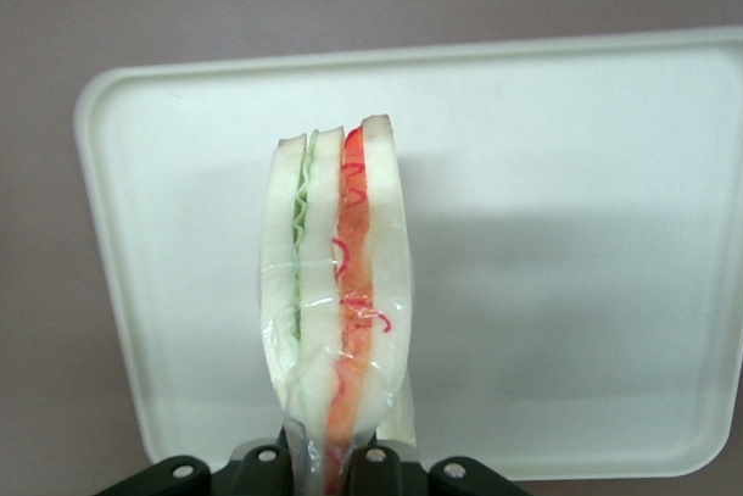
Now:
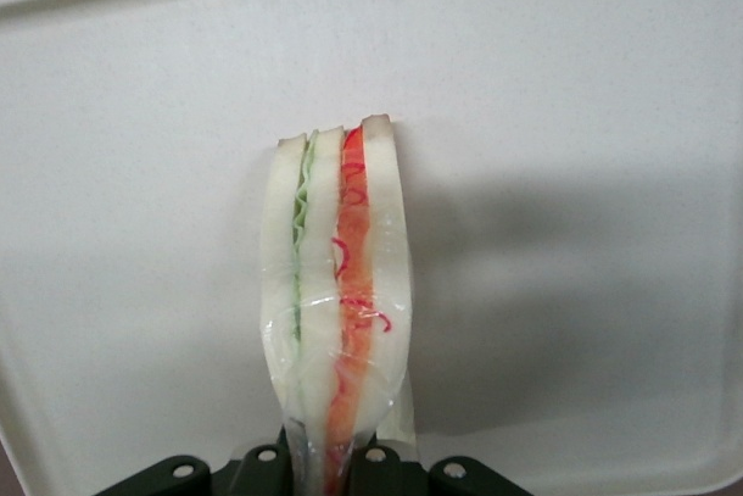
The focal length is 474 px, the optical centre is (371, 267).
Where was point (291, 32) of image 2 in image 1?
[416, 102]
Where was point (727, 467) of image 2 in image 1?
[695, 456]
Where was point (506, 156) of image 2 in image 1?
[559, 208]
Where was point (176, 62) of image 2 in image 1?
[324, 114]
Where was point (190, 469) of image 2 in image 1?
on the gripper
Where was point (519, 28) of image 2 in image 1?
[581, 119]
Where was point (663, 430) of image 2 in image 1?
[650, 424]
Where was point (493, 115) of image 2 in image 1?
[554, 178]
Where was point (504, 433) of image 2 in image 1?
[531, 417]
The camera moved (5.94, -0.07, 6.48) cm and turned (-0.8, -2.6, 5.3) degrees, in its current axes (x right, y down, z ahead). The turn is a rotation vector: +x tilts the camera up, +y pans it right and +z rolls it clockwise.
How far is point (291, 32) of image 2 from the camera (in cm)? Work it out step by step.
In image 1: (416, 102)
Lens distortion: small
With the camera's turn undone = (416, 102) rotated by (0.8, 2.6, -5.3) degrees = (422, 89)
Parallax in x = 422 − 291 = 131 px
Pixels from centre = 422 − 371 = 51 px
Depth = (focal length × move right − pixels from centre × move ahead) / parallax = (474 × 5.94 − 51 × 6.48) / 131 = (2815.56 − 330.48) / 131 = 2485.08 / 131 = 19.0 cm
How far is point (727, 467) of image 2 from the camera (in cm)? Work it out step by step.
In image 1: (695, 456)
Lens distortion: small
With the camera's turn undone = (695, 456) rotated by (0.8, 2.6, -5.3) degrees = (742, 422)
Parallax in y = 422 − 467 = -45 px
Pixels from centre = 422 − 267 = 155 px
Depth = (focal length × move down − pixels from centre × move ahead) / parallax = (474 × (-0.07) − 155 × 6.48) / (-45) = (-33.18 − 1004.4) / (-45) = -1037.58 / (-45) = 23.1 cm
